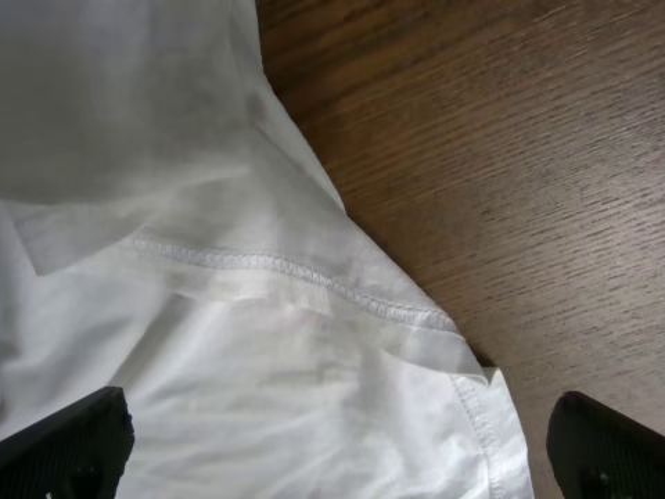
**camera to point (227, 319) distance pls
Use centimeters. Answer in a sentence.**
From where the picture was taken, point (227, 319) is about 17.7 cm away.

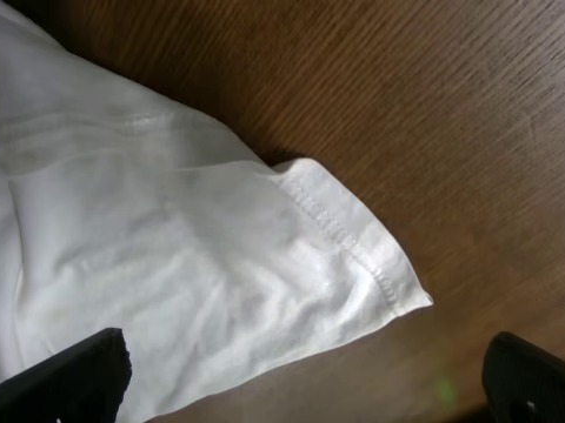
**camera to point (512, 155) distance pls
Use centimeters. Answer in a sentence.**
From where the picture was taken, point (512, 155) is about 14.5 cm away.

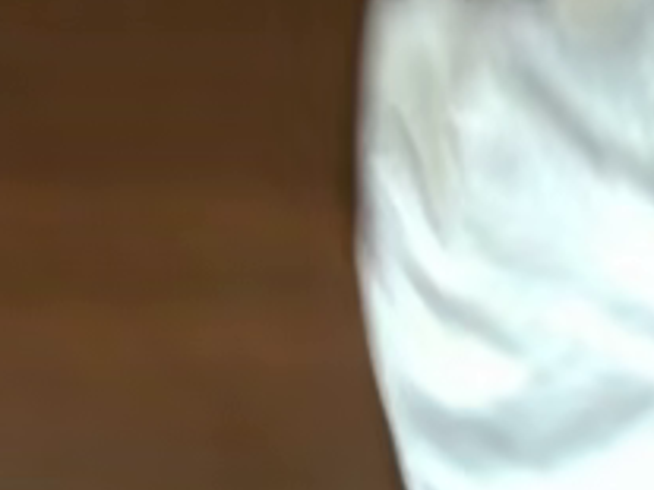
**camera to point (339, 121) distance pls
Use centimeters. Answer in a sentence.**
From where the picture was taken, point (339, 121) is about 49.5 cm away.

